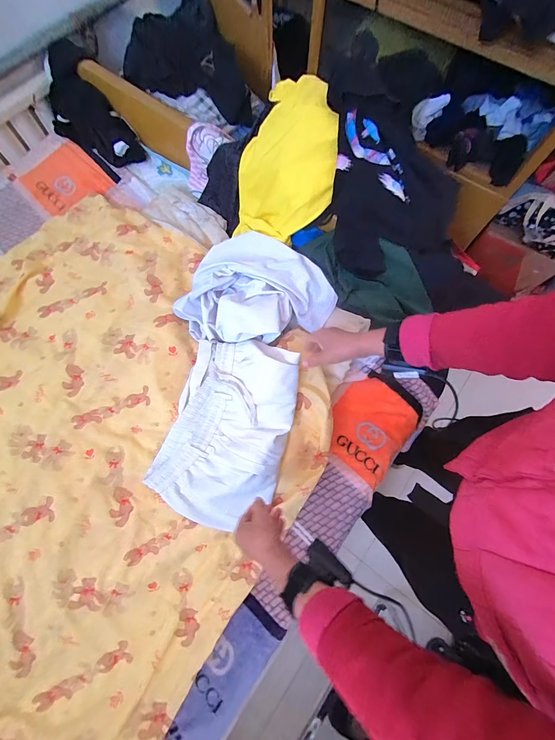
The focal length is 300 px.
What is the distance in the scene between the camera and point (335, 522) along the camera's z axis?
0.705 metres

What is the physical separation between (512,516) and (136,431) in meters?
0.709

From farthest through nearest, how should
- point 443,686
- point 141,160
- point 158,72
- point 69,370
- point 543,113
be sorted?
point 543,113 → point 141,160 → point 158,72 → point 69,370 → point 443,686

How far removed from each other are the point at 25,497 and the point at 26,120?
112.8cm

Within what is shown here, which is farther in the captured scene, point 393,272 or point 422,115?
point 422,115

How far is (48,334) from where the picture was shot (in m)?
0.783

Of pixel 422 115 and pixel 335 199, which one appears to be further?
pixel 422 115

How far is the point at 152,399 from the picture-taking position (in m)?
0.727

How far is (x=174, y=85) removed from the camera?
2.787ft

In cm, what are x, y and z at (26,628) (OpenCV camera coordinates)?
(-49.8, 51.4, 60.1)

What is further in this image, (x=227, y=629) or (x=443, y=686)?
(x=227, y=629)

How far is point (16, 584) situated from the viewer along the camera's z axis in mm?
613

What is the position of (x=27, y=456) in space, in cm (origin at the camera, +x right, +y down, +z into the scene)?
(-57.4, 19.8, 69.5)

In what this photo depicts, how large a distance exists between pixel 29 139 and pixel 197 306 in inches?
34.76

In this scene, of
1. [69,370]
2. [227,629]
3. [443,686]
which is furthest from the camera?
[69,370]

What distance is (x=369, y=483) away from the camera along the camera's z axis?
0.732 m

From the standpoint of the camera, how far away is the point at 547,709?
0.264 meters

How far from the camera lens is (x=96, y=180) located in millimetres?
955

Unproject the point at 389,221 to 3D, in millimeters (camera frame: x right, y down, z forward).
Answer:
(271, -359, 730)

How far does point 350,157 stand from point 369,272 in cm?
25.7

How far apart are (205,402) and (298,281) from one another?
0.359 meters

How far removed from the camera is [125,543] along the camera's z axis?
65.0 cm

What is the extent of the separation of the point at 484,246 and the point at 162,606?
162.1 centimetres
